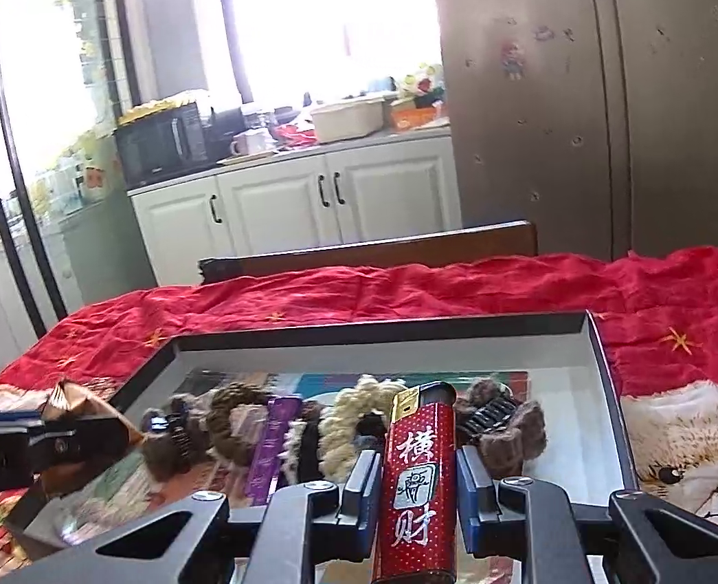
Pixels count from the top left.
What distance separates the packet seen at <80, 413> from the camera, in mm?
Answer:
189 millimeters.
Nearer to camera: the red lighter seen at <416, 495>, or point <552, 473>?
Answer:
The red lighter seen at <416, 495>.
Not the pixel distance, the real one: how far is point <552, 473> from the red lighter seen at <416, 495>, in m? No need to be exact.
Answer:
0.14 meters.
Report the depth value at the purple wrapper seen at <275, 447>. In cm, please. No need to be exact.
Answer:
26 centimeters.
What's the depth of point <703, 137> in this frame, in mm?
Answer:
1032 millimeters.
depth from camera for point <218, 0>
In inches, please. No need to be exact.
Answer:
80 inches.
